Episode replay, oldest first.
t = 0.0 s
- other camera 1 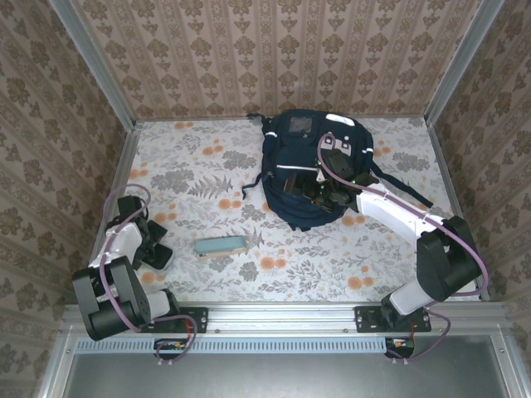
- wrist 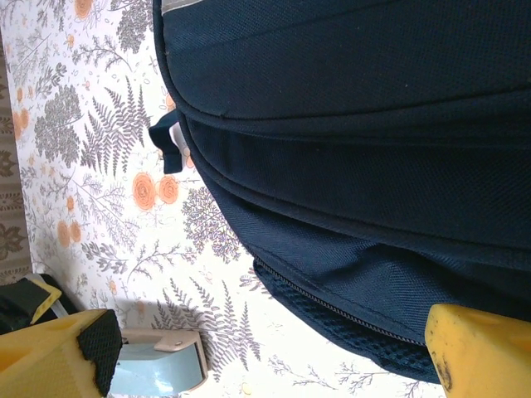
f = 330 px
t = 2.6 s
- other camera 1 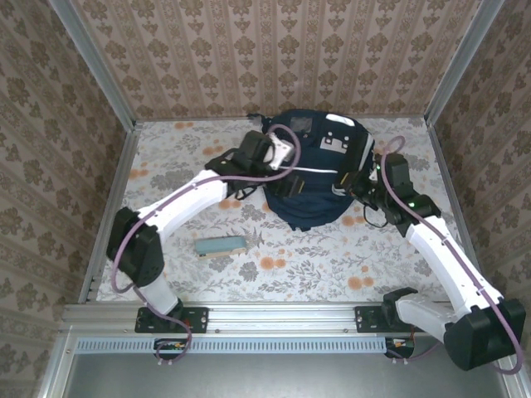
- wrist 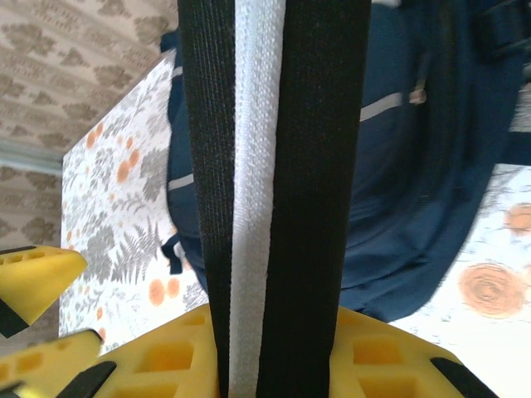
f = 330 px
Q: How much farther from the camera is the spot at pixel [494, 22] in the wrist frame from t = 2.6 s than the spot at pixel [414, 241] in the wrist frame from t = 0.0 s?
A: 11.5 centimetres
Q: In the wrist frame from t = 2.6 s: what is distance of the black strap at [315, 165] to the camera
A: Roughly 5.6 centimetres
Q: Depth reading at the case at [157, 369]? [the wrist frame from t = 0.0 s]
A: Roughly 26.7 centimetres
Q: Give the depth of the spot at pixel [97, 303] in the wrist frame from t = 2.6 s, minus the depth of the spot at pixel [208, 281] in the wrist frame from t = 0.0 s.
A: 28.8 centimetres
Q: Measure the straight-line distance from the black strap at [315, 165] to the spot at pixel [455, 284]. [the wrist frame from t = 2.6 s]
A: Roughly 23.7 centimetres
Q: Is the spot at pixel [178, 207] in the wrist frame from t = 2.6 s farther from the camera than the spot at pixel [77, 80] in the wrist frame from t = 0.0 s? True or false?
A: False
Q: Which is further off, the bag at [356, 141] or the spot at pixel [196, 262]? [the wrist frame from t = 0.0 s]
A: The spot at pixel [196, 262]
